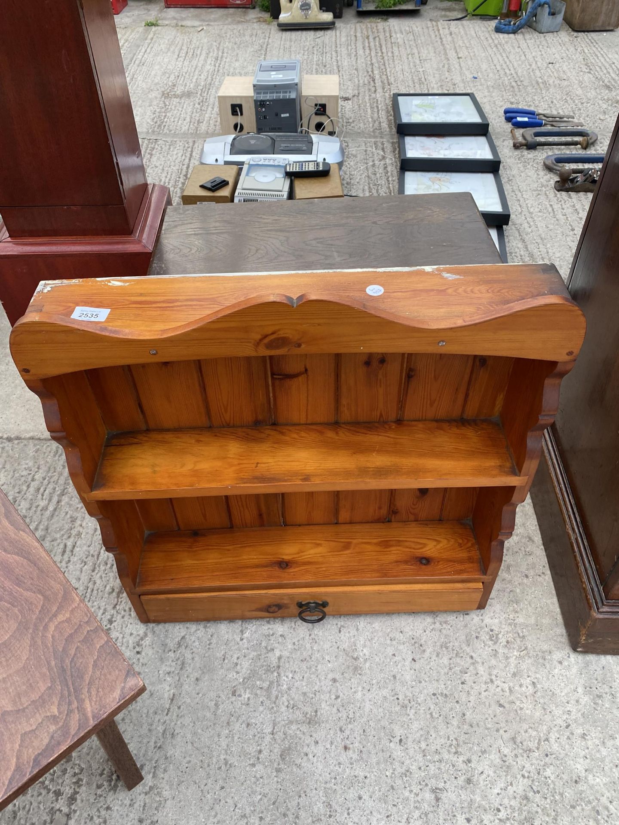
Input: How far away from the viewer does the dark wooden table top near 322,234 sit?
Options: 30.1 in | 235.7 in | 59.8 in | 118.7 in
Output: 59.8 in
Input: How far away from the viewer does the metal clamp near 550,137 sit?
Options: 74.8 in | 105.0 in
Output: 105.0 in
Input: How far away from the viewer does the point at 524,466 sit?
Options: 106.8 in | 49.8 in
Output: 49.8 in
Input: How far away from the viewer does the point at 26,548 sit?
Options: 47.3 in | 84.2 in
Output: 47.3 in
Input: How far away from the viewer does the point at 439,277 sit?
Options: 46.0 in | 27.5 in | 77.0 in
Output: 46.0 in
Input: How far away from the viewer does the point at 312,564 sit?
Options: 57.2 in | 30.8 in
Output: 57.2 in
